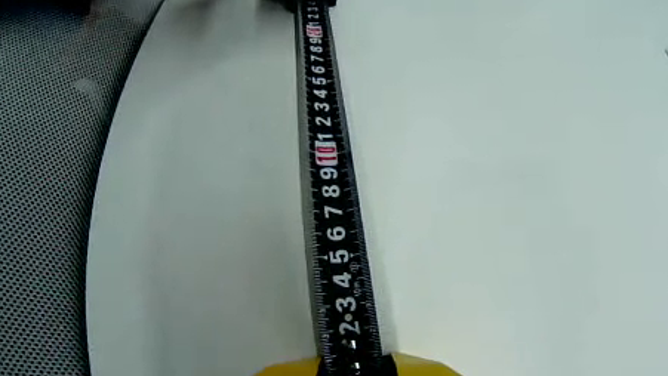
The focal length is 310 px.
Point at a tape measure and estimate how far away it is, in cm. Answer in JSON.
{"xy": [341, 279], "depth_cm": 12.0}
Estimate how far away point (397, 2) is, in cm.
20.5
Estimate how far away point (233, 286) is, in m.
0.14
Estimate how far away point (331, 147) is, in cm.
14.3
